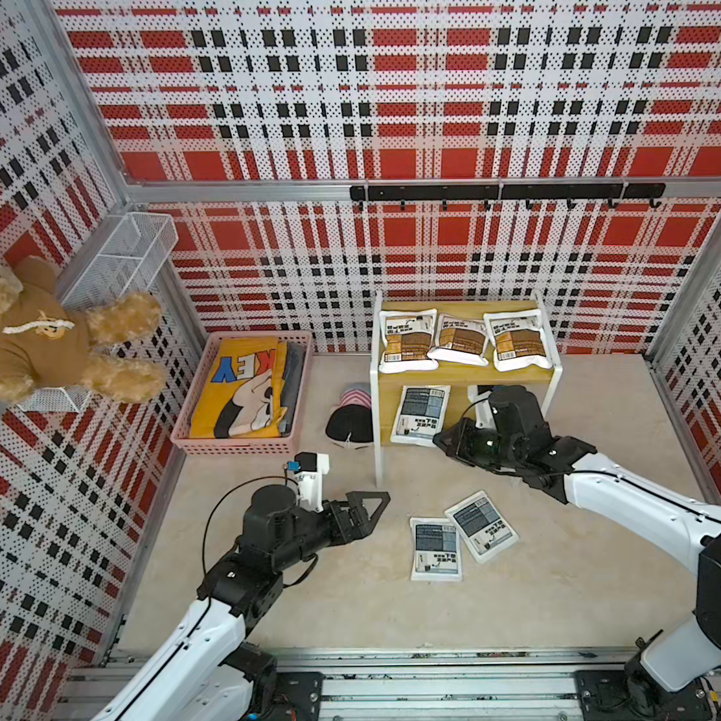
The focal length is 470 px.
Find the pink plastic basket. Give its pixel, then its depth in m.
(180, 435), 1.015 m
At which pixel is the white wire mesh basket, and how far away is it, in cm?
(126, 248), 91.5 cm
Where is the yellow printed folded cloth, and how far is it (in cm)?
(243, 393), 106.1 cm
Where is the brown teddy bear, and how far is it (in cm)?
(12, 316), 54.7 cm
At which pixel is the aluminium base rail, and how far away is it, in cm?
(560, 716), 73.8 cm
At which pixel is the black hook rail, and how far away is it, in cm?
(403, 195), 90.5 cm
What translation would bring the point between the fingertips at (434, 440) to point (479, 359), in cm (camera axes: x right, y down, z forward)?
6.5, -13.5, -9.7
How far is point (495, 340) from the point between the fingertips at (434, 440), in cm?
20.6
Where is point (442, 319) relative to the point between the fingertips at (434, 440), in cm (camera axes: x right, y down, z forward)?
1.1, -20.9, -3.4
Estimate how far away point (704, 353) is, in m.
1.091
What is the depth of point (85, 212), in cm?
82.7
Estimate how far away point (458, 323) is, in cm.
79.0
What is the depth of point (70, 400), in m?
0.632
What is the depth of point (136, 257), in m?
0.800
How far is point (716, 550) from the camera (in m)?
0.447
